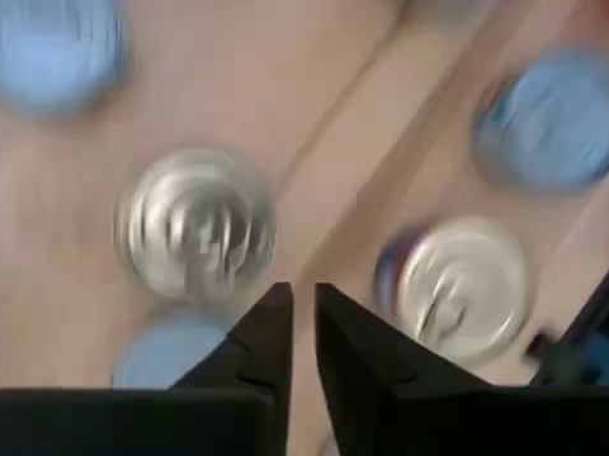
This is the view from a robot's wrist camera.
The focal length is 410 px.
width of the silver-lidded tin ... 8.0 cm
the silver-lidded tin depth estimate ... 21.6 cm
